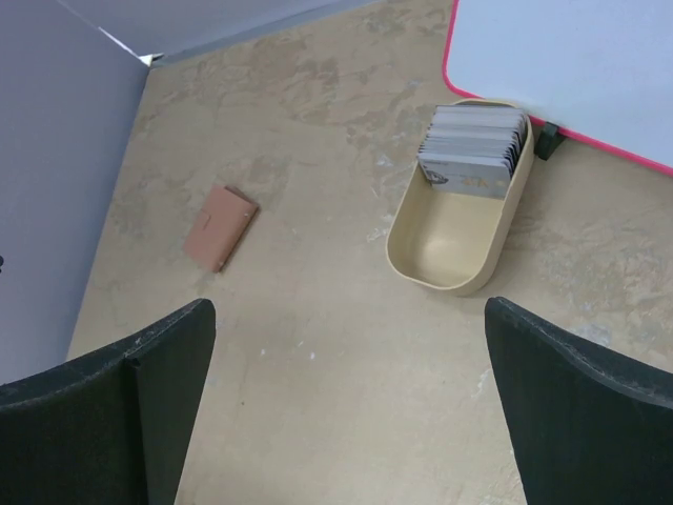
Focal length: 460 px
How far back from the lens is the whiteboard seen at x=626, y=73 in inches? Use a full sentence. The distance between the lens and the whiteboard seen at x=626, y=73 is 13.8 inches.
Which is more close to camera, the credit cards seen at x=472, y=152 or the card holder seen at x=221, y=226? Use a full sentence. Of the card holder seen at x=221, y=226 and the credit cards seen at x=472, y=152, the one nearer the lens is the credit cards.
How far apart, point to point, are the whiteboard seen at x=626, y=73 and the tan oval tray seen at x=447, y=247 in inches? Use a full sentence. The segment joining the whiteboard seen at x=626, y=73 and the tan oval tray seen at x=447, y=247 has a length of 8.2 inches.
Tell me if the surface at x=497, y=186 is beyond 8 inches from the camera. yes
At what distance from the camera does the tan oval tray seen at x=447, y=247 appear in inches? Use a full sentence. Relative to the camera, the tan oval tray seen at x=447, y=247 sits at a depth of 18.0 inches.
